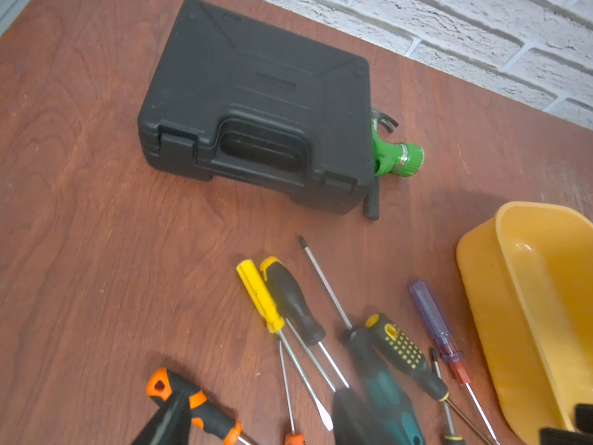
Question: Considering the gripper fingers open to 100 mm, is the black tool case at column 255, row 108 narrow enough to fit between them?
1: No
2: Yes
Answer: 1

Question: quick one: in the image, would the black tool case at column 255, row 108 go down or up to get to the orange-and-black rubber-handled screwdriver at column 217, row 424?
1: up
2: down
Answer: 2

